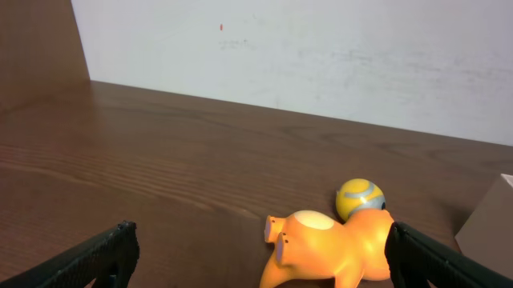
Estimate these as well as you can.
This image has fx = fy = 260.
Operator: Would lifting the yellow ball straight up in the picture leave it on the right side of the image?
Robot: yes
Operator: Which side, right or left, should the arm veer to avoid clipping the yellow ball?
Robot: left
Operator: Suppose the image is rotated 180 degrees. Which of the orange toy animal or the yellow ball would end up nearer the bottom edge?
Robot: the yellow ball
